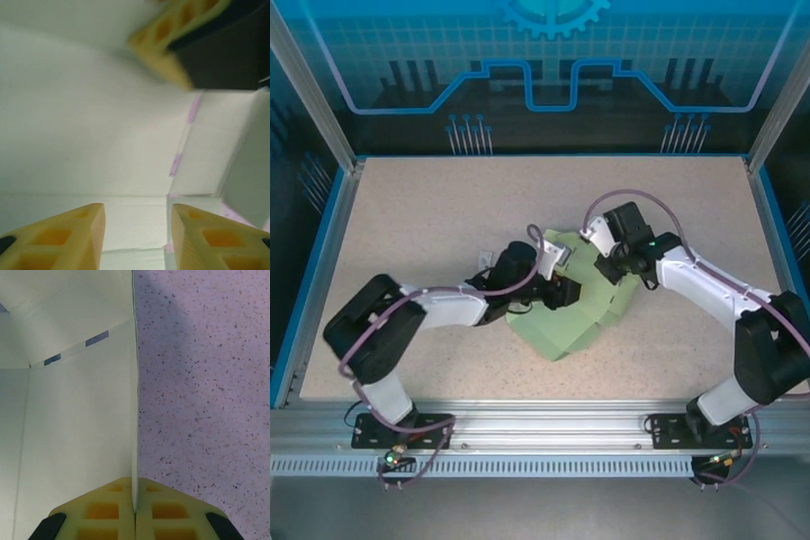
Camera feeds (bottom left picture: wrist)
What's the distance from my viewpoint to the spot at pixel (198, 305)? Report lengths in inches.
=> 9
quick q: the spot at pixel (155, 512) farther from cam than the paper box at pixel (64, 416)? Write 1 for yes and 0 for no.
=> 0
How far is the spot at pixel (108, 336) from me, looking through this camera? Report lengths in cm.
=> 14
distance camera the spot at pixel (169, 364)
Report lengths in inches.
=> 9
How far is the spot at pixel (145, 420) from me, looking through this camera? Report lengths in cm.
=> 21
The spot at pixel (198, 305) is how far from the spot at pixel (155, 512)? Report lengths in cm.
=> 22
